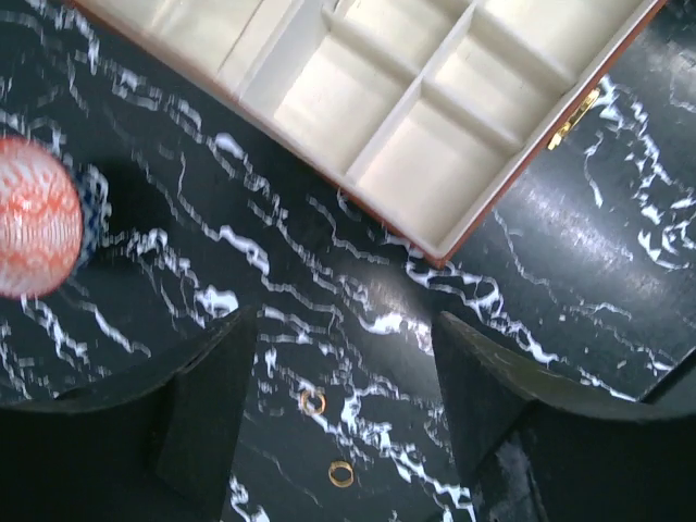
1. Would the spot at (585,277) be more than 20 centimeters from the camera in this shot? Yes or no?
Yes.
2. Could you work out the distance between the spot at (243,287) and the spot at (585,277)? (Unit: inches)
10.3
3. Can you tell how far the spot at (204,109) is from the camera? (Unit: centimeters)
33.7
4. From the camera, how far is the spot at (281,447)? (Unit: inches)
14.3
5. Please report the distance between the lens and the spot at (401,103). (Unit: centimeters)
27.7
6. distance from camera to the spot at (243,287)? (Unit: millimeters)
350
